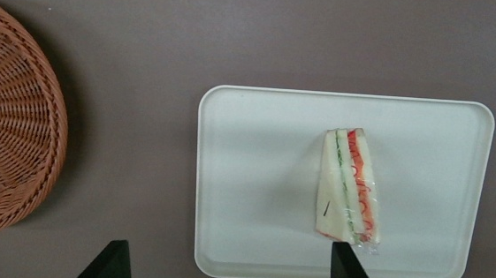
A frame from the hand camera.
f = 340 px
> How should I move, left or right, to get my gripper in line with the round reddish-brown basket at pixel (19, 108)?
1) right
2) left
2
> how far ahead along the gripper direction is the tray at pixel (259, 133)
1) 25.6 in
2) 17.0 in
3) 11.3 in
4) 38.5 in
3
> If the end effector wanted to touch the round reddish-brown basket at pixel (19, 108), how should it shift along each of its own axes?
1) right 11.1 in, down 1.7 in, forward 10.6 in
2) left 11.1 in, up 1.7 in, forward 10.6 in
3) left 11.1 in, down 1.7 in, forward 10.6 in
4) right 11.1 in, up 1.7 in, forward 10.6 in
2
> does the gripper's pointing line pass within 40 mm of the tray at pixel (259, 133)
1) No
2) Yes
2
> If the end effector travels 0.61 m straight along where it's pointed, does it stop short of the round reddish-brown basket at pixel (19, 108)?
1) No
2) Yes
1
